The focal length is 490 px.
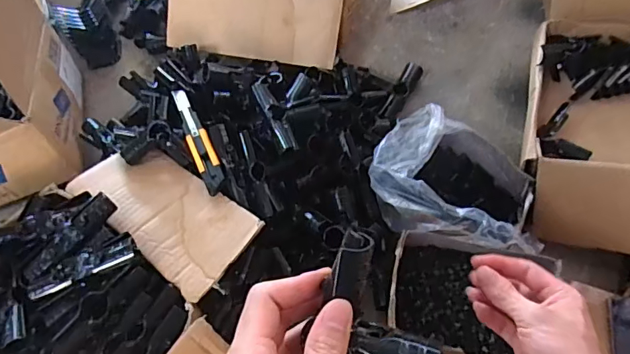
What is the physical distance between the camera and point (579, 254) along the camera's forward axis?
72.6 cm

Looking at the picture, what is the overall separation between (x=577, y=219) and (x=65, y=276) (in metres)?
0.689

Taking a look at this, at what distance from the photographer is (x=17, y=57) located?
71.1cm

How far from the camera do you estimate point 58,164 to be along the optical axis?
2.527ft

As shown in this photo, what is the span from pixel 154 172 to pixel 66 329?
243 millimetres

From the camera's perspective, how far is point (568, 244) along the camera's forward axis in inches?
28.71

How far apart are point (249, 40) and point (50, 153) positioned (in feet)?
1.235

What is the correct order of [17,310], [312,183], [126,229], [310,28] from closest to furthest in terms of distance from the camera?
[17,310] → [126,229] → [312,183] → [310,28]

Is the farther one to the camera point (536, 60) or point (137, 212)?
point (536, 60)

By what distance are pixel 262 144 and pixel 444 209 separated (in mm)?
275

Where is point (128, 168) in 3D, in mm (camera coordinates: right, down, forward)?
(-271, -13, 718)

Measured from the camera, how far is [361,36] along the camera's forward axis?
97.2 cm

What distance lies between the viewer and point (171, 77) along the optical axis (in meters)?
0.773

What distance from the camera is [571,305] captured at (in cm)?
40.9

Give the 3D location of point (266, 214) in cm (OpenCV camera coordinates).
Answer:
(-6.7, 5.2, 68.2)

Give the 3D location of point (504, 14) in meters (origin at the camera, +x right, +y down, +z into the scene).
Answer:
(0.388, -0.334, 1.009)

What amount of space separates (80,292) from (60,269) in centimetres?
3.9

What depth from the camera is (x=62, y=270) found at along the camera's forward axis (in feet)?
1.940

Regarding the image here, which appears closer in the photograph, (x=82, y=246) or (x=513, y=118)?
(x=82, y=246)

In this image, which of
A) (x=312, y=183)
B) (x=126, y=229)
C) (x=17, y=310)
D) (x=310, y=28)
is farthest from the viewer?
(x=310, y=28)

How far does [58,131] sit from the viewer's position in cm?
76.7

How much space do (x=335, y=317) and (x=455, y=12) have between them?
35.09 inches
